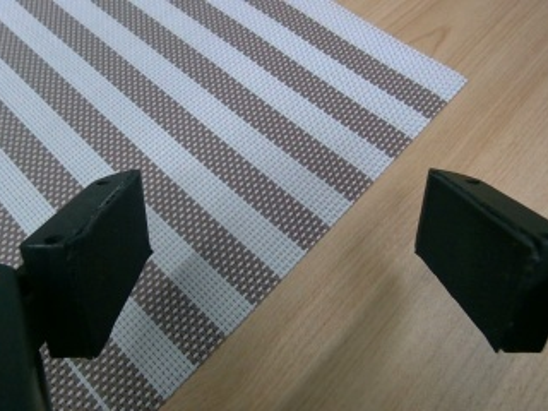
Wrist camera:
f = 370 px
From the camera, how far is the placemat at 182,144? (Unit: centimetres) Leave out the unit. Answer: 13.1
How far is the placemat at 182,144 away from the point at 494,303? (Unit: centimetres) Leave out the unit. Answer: 10.3
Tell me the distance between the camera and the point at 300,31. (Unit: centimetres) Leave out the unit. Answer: 15.4
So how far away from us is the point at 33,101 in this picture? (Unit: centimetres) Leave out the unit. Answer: 13.9
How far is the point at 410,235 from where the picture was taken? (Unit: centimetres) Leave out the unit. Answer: 11.9
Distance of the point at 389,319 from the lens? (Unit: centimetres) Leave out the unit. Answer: 10.8
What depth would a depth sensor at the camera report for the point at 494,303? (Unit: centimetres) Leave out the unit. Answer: 7.5
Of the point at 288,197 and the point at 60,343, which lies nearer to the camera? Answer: point at 60,343
